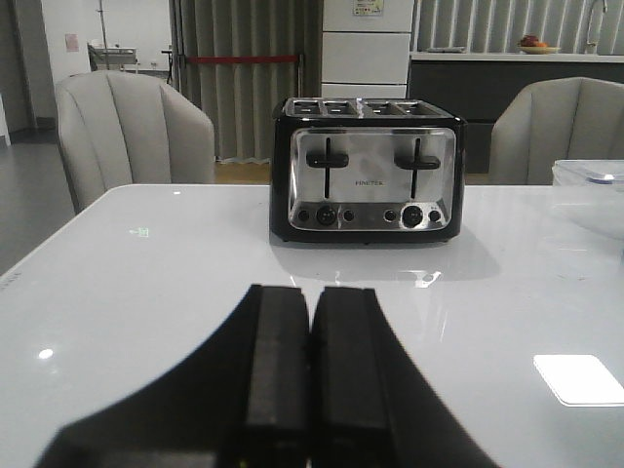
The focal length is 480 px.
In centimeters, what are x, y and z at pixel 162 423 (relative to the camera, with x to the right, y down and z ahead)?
(-2.0, 2.7, 6.3)

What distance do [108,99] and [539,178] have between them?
4.746 ft

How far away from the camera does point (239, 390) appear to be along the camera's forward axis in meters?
0.073

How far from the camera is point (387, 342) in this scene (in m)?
0.093

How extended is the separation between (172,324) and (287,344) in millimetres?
411

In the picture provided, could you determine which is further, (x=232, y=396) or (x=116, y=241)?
(x=116, y=241)

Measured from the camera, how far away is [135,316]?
0.483m

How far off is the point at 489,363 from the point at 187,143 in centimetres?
136.5

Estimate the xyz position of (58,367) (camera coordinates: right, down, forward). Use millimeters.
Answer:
(-216, 131, 408)

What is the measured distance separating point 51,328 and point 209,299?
0.150 m

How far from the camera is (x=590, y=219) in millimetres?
722

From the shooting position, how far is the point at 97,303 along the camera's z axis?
50.6cm

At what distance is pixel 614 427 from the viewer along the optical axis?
1.156ft

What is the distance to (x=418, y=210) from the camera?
2.076 feet

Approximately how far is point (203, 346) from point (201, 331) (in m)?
0.392

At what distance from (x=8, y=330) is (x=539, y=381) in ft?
1.579

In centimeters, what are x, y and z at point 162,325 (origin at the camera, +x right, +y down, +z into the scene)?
(-14.7, 11.0, 46.9)

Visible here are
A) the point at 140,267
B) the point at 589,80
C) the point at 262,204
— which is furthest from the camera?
the point at 589,80

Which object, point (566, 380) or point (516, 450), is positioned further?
point (566, 380)

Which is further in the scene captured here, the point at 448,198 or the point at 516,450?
the point at 448,198

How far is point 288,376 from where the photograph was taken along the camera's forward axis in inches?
3.23

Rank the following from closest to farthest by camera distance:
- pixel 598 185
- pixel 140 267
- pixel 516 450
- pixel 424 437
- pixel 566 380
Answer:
pixel 424 437 < pixel 516 450 < pixel 566 380 < pixel 140 267 < pixel 598 185

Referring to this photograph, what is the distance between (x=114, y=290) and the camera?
53.3 centimetres
